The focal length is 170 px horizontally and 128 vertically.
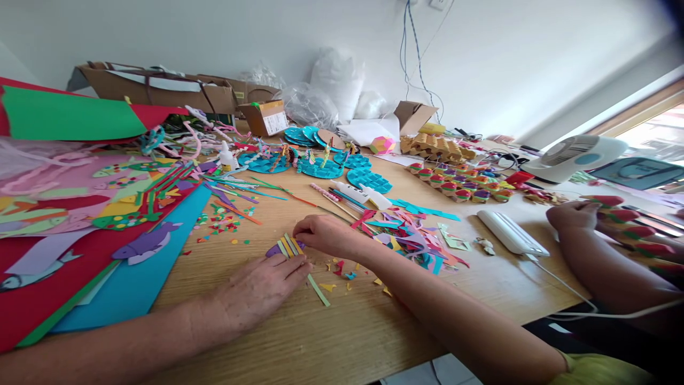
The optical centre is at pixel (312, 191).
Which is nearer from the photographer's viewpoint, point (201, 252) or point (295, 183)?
point (201, 252)

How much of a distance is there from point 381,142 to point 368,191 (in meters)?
0.368

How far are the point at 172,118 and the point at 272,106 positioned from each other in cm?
30.6

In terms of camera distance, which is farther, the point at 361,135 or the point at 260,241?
the point at 361,135

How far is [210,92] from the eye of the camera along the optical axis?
47.3 centimetres

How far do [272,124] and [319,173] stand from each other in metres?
0.329

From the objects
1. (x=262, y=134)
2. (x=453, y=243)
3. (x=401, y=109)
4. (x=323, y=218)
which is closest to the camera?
(x=323, y=218)

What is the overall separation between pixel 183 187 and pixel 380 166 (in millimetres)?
610

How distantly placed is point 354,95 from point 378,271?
3.257 feet

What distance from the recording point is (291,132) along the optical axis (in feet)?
2.184

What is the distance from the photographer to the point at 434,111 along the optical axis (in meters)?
1.008

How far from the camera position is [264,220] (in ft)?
1.051

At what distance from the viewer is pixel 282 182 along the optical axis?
42.8 centimetres

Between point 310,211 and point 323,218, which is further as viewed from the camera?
point 310,211

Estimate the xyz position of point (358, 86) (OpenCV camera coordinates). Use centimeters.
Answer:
(21.7, -66.2, 79.4)

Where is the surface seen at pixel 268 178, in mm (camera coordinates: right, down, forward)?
(-113, -44, 430)

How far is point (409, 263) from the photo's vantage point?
0.191 meters

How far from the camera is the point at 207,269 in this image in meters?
0.233

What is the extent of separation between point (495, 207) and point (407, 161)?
346 mm

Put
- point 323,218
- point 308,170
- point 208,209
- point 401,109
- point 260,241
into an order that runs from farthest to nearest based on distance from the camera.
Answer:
point 401,109, point 308,170, point 208,209, point 260,241, point 323,218

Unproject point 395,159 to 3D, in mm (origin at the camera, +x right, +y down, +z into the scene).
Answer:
(352, -183, 707)

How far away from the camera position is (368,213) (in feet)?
1.199

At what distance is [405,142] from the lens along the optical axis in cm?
79.7
